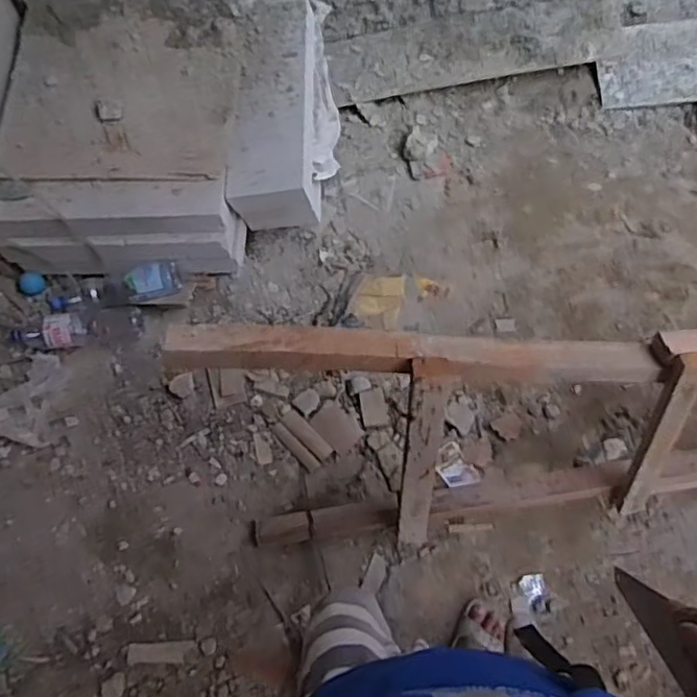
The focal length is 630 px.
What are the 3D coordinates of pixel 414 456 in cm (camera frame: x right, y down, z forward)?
(11.7, 19.1, 111.5)

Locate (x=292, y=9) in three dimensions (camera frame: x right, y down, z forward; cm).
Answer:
(-14.7, -89.4, 166.1)

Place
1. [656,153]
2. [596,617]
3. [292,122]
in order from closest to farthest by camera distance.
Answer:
[596,617] → [292,122] → [656,153]

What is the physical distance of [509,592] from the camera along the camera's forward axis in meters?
1.38

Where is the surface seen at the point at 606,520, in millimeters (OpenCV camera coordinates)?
(582, 387, 1419)

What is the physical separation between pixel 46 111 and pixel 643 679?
1942 mm

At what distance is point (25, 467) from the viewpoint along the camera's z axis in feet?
5.10

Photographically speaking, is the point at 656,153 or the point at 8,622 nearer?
the point at 8,622

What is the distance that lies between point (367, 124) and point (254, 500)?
1.10 metres

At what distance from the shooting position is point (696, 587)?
1368mm

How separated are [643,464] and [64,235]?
1436 millimetres

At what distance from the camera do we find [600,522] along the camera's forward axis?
55.99 inches

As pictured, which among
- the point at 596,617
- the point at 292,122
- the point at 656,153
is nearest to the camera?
the point at 596,617

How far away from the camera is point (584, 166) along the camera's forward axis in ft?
5.74

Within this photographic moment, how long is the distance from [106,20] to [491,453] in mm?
1522

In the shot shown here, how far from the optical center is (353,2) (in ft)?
5.94

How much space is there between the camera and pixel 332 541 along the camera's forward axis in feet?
4.62

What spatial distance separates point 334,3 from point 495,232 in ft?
2.69

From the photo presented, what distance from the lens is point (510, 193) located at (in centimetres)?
170.7

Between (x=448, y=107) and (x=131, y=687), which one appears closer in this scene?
(x=131, y=687)

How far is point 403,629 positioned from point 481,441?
457 millimetres

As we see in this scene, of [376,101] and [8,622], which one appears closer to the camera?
[8,622]

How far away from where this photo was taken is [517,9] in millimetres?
1838
